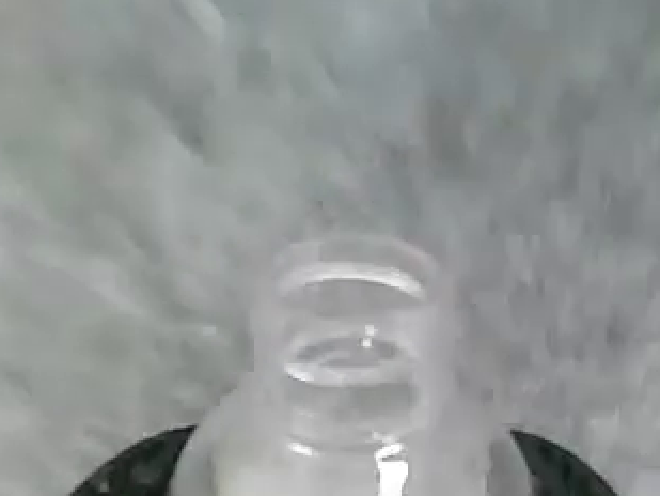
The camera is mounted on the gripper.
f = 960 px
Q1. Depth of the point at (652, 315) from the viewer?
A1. 194 millimetres

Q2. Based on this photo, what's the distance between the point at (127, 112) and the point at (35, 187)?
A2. 23 millimetres

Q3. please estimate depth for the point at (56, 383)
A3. 196 millimetres

